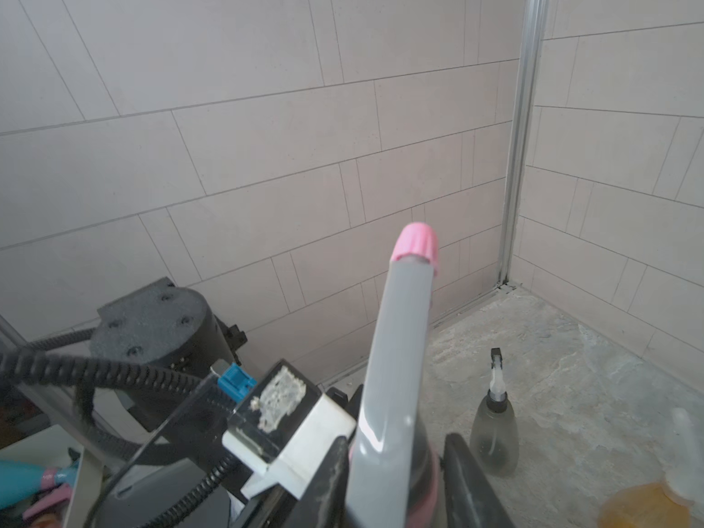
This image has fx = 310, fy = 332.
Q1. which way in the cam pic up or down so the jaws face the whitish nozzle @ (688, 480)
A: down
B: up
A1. A

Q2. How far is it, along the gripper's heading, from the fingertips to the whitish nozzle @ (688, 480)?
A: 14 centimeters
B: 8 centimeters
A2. A

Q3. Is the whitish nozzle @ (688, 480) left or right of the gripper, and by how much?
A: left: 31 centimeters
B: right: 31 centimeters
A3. B

